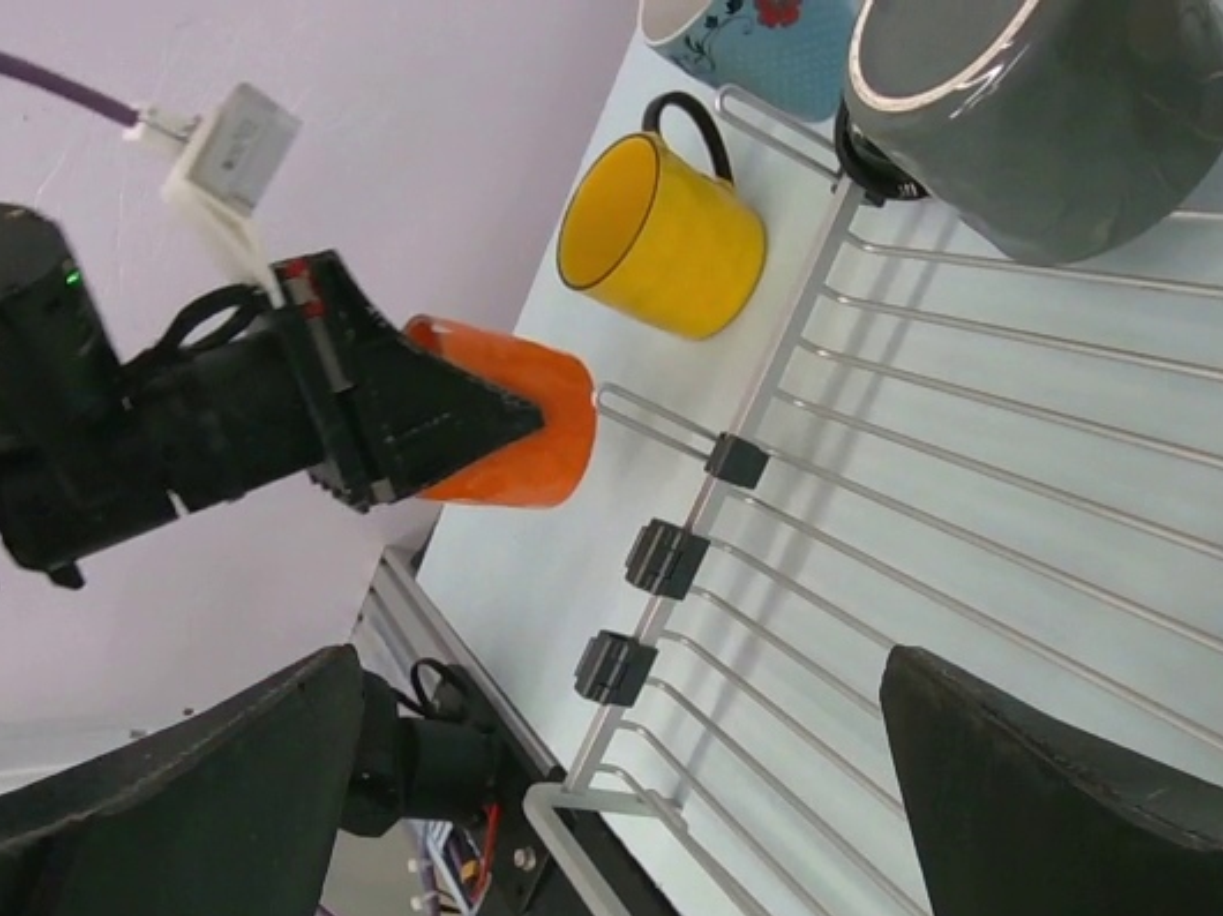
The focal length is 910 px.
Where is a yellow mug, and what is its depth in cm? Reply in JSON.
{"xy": [661, 241], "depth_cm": 45.6}
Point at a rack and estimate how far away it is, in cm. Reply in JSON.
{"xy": [1071, 483], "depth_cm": 32.8}
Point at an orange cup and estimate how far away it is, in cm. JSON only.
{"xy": [538, 471], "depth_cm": 43.4}
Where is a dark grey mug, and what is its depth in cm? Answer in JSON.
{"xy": [1062, 121], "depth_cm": 24.9}
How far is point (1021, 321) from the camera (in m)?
0.360
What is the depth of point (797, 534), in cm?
43.3
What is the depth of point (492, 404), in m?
0.392
